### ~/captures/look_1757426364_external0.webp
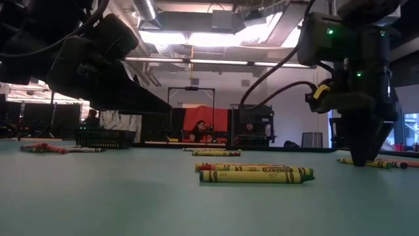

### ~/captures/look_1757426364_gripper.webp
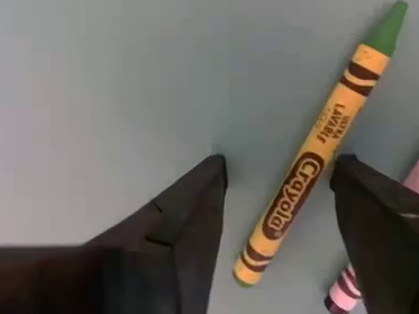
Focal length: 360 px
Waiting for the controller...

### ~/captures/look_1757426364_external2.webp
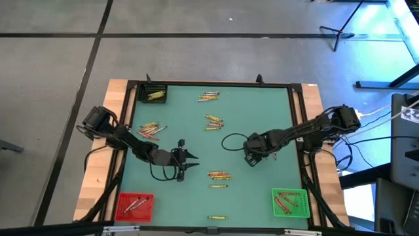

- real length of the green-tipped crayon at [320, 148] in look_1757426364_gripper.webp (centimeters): 9.1
